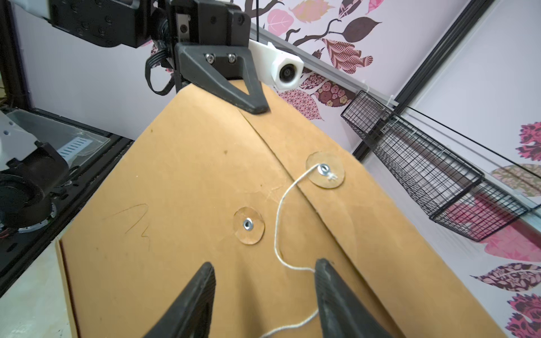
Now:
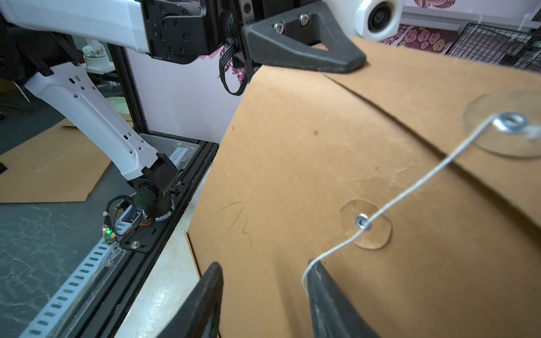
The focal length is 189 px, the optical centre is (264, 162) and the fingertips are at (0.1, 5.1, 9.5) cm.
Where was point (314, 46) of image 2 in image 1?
[236, 83]
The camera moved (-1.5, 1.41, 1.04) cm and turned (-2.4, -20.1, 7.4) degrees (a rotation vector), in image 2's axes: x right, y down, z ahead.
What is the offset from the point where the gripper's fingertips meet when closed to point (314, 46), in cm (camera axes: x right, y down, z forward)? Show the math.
Same point in image 1: (236, 83)
Lens distortion: small, but non-square pixels can throw off triangulation
Depth ≈ 13.5 cm
Right of the camera ≈ 3.6 cm
Down from the camera ≈ -7.8 cm
From the fingertips = (right, down, depth) - fingertips = (3.6, -7.8, 13.5) - (0.1, 5.1, 9.5) = (3.5, -12.9, 4.0) cm
Between the fingers? no
